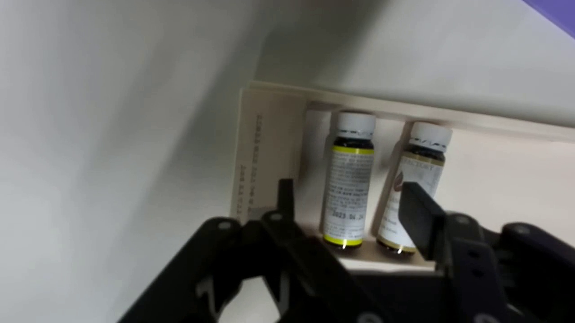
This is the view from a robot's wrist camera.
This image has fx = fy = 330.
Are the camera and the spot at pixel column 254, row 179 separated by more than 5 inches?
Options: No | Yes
Yes
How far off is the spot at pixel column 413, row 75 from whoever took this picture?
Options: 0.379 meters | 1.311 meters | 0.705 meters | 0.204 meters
0.204 meters
